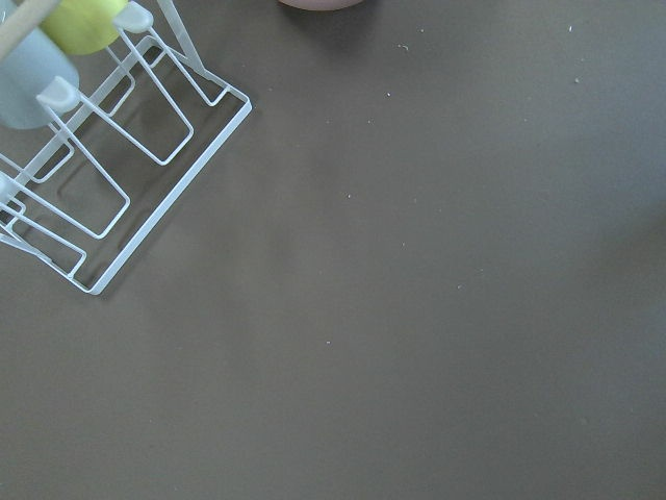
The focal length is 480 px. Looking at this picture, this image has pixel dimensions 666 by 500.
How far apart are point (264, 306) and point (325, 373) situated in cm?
7.7

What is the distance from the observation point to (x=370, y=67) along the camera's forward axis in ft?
1.568

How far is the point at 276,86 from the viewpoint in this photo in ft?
1.561

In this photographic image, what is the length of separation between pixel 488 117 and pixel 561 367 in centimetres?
23.5

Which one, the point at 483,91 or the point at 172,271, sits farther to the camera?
the point at 483,91

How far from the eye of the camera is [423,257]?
427 mm

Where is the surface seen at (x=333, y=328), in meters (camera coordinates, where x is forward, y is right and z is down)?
(0.413, 0.000, 0.065)

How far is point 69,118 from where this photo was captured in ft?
1.542

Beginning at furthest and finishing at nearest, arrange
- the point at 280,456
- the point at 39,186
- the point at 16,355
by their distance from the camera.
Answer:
the point at 39,186 > the point at 16,355 > the point at 280,456

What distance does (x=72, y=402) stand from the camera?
40.5 cm

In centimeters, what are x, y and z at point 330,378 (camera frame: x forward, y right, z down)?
(40.3, -0.3, 10.5)

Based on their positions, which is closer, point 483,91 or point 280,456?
point 280,456

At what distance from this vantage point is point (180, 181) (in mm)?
446

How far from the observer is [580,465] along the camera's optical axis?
37.9cm

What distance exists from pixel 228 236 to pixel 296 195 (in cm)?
7.2

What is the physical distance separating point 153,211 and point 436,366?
0.942 ft

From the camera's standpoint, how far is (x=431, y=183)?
1.457 feet

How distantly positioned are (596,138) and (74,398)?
1.701 feet

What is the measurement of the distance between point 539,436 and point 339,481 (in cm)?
16.3

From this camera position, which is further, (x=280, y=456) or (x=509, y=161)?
(x=509, y=161)

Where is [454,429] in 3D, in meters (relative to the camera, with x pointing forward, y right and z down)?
(0.389, 0.097, 0.142)

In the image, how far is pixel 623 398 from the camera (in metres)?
0.391

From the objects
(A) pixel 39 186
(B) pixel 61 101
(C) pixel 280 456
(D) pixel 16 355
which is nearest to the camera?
(B) pixel 61 101
